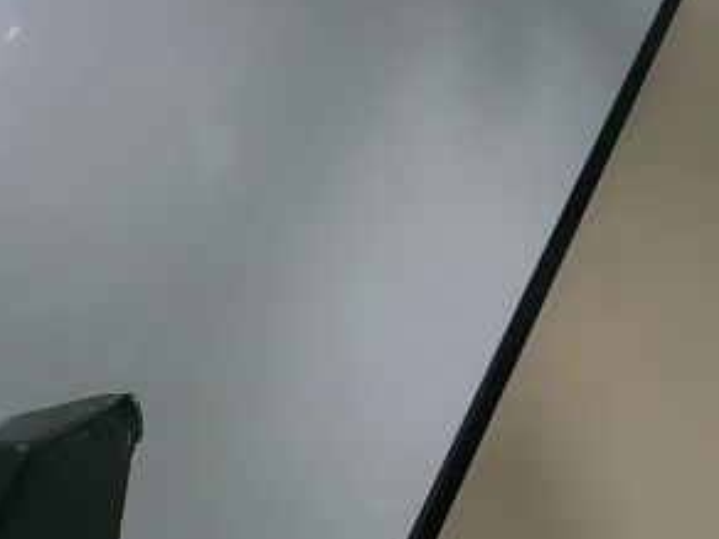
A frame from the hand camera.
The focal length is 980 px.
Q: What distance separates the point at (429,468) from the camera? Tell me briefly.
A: The point at (429,468) appears at a camera distance of 0.162 m.
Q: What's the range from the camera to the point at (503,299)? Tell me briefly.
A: The point at (503,299) sits 0.188 m from the camera.
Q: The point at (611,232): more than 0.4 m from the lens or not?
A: no
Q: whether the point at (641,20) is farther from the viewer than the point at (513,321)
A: yes
